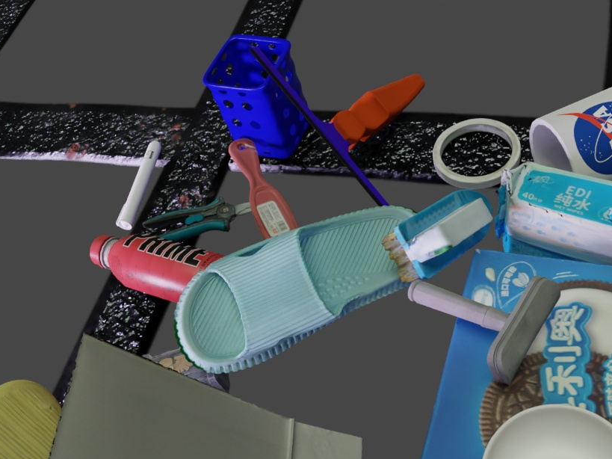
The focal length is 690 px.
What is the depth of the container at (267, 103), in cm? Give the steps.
Opposite edges: (247, 34), (270, 158)
True size ≈ 14.7 cm
Size in the image = √((270 − 247)² + (158 − 34)²) = 126 px
Distance from the camera = focal length × true size ÷ size in the image = 690 × 14.7 ÷ 126 = 80.5 cm
